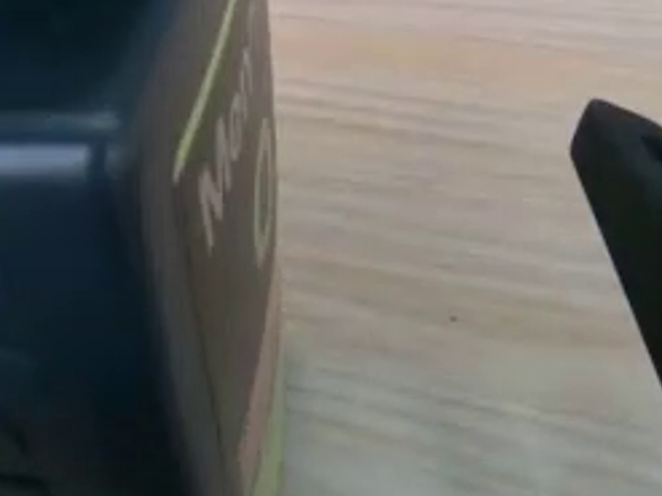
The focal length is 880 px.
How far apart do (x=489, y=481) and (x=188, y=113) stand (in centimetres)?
11.1

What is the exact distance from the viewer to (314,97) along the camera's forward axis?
0.222m

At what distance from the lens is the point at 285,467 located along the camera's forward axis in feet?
0.511

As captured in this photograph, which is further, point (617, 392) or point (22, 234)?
point (617, 392)

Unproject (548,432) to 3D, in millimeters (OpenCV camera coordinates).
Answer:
(36, 31, 162)

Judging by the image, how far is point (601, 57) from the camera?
0.233m

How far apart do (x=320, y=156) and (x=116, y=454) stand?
0.458ft

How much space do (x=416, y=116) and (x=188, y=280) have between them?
158 mm

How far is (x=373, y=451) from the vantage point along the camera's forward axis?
0.159 m

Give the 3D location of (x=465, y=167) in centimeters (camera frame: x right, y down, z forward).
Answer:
(2.9, -1.9, 20.6)

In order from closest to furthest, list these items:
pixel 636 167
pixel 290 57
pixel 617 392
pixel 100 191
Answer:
pixel 100 191 < pixel 636 167 < pixel 617 392 < pixel 290 57

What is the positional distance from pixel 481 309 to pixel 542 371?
1.6 cm

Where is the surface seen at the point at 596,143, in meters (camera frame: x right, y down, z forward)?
(0.034, -0.014, 0.123)

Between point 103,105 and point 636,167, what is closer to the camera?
point 103,105

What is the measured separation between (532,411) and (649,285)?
0.058m

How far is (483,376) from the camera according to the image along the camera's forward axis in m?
0.169

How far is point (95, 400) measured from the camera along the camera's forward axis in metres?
0.067

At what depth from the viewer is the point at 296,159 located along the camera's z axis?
20.7cm

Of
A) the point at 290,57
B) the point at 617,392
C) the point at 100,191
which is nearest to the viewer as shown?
the point at 100,191

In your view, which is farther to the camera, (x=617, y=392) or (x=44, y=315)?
(x=617, y=392)

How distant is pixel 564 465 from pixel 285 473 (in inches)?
1.81

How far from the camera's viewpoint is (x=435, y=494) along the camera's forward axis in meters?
0.154

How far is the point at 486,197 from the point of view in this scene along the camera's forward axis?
0.655 feet
